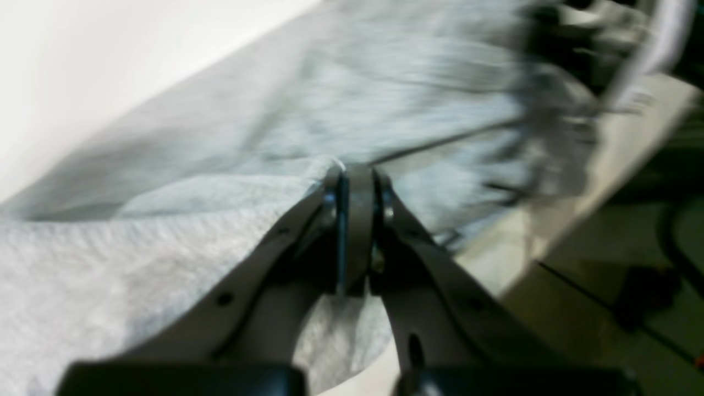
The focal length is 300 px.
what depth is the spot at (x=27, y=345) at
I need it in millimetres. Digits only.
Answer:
133
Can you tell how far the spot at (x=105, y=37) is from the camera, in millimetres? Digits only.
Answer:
140
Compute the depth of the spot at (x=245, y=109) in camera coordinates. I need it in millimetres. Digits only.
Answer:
165
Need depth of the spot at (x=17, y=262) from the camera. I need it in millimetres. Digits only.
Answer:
130
